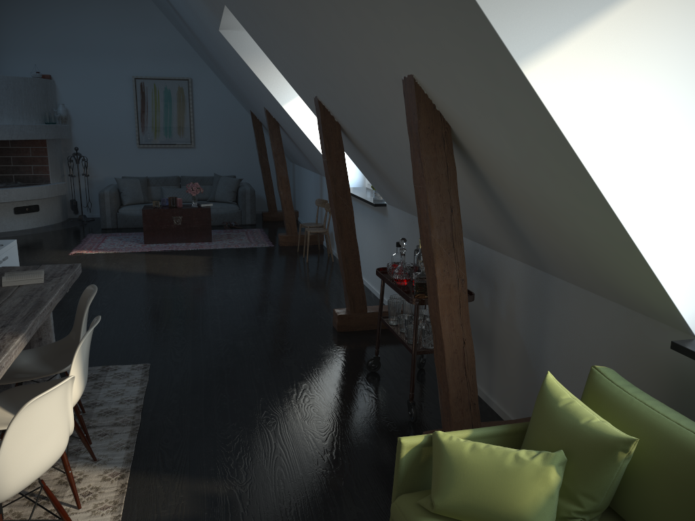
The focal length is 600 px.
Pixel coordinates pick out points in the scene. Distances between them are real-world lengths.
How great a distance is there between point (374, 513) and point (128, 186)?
327 inches

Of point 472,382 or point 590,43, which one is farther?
point 472,382

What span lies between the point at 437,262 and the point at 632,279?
81 cm

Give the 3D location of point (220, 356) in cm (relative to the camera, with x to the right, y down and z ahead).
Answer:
(-92, 70, 439)

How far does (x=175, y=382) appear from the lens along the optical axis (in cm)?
395

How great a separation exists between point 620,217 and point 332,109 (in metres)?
2.81

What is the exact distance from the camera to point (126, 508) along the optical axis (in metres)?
2.66

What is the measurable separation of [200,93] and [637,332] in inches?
376

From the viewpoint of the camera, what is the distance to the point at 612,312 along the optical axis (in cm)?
253

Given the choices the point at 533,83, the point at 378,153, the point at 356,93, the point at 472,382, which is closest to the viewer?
the point at 533,83

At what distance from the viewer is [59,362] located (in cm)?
321

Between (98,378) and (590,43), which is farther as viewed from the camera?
(98,378)

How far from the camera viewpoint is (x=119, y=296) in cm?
585

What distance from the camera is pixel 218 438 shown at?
3.25 m

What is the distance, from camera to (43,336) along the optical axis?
3.64 metres

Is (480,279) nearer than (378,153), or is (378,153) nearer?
(480,279)

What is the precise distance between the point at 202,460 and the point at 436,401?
1.46 m

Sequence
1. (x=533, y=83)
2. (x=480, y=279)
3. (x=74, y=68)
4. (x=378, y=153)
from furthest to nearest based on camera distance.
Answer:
(x=74, y=68) > (x=378, y=153) > (x=480, y=279) > (x=533, y=83)

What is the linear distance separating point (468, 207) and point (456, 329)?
81 centimetres

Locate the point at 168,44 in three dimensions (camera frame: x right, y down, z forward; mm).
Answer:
(-3055, -3693, 10282)

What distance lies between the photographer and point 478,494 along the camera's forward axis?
1.86m

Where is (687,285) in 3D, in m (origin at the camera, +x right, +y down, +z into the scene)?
(1.16, 0.08, 2.05)

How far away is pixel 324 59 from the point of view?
3496mm
